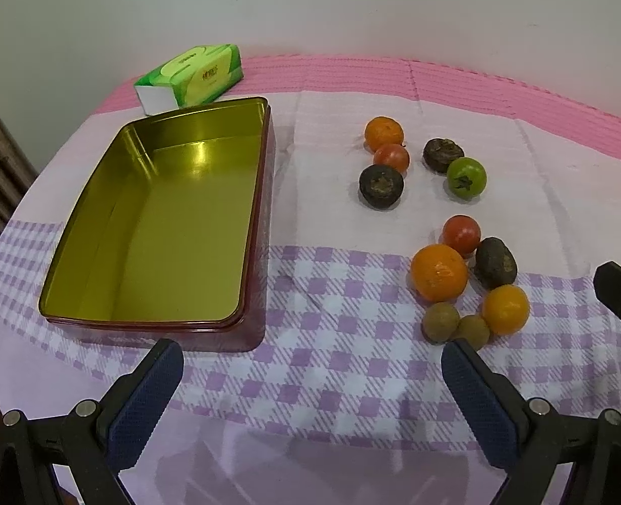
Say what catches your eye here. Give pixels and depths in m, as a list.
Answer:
- maroon tin box (259, 231): 0.204 m
- green tomato (466, 177): 0.236 m
- green tissue pack (194, 77): 0.336 m

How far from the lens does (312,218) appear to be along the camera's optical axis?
254 millimetres

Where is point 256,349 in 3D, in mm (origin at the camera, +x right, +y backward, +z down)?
(-36, -197, 64)

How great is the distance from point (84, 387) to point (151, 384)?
0.18 metres

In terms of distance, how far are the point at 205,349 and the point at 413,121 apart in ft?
1.04

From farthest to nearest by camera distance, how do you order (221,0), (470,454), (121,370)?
(221,0), (121,370), (470,454)

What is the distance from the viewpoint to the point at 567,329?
17.9 cm

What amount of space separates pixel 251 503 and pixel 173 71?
453 millimetres

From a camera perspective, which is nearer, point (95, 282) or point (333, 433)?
point (333, 433)

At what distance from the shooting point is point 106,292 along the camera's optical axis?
227 millimetres

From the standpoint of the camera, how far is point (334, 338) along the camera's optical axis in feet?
0.65

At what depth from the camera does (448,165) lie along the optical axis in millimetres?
263

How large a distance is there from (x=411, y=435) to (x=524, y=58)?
0.57 m

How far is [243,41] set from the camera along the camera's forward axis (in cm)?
44.6

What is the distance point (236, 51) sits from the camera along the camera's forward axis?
377mm

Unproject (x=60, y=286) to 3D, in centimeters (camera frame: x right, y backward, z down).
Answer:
(-20.7, -19.5, 2.8)

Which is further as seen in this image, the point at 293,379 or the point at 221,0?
the point at 221,0

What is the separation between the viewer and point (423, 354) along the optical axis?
0.611 ft
